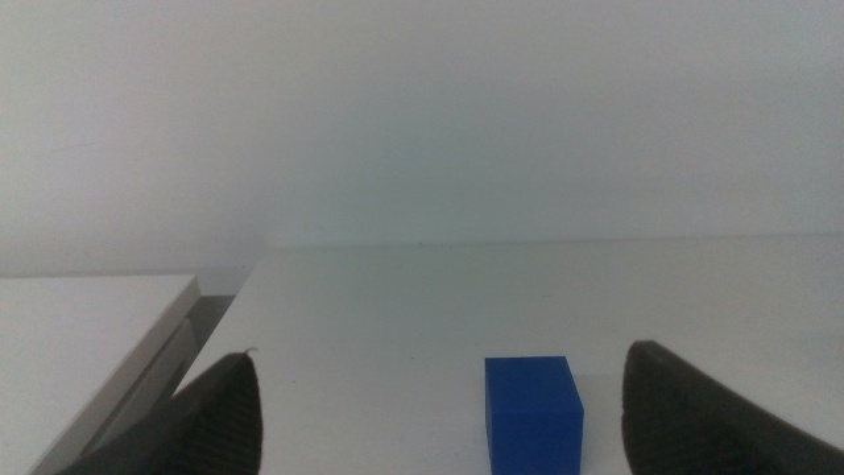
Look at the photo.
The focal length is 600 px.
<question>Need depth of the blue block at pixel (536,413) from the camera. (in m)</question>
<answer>Approximately 0.316 meters.</answer>
